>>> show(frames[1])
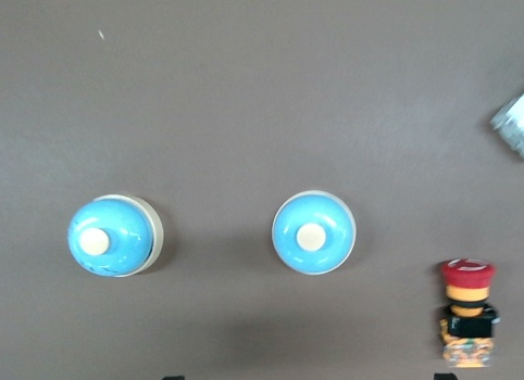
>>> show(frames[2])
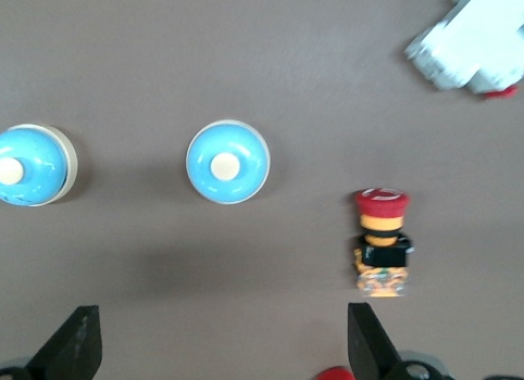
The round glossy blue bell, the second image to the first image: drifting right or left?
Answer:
right
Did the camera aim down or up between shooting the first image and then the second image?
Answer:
down
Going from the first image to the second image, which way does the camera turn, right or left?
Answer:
right
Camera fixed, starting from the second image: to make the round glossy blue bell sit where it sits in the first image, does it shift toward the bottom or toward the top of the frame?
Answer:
toward the bottom
